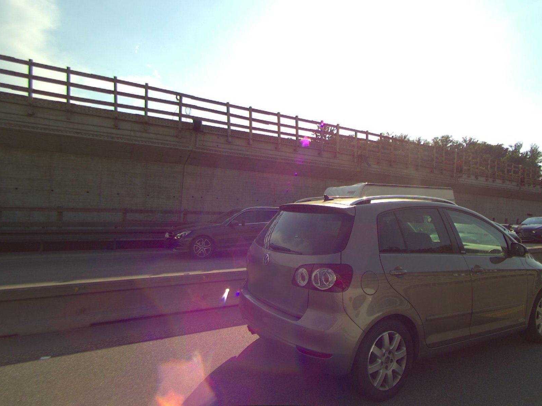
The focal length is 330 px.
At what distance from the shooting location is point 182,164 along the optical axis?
15631 mm

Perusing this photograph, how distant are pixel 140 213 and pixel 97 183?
6.78 feet

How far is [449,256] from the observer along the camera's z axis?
314 centimetres

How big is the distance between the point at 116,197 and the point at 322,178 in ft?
36.9

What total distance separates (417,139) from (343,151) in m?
6.76

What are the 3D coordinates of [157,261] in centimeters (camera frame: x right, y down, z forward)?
(-286, 141, 842)

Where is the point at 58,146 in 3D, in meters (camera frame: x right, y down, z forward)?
(-8.24, -2.11, 13.10)

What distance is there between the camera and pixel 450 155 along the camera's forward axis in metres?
24.4

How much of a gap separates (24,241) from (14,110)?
14.9 feet

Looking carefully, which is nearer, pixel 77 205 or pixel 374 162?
pixel 77 205

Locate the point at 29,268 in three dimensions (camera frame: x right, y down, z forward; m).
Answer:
(-5.13, 1.33, 7.16)

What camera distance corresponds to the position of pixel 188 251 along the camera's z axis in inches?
409

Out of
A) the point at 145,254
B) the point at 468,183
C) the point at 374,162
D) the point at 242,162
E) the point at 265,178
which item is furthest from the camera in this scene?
the point at 468,183

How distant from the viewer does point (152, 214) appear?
1503 centimetres

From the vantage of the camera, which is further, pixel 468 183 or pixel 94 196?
pixel 468 183

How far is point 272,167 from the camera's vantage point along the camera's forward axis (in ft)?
58.5

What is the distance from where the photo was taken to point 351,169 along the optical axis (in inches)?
783

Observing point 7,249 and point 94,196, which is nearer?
point 7,249

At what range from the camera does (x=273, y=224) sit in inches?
89.7

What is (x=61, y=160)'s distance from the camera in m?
13.3

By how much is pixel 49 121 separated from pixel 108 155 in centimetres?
242

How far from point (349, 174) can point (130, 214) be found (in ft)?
41.2

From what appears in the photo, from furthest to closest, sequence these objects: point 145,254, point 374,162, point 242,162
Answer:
point 374,162 > point 242,162 > point 145,254
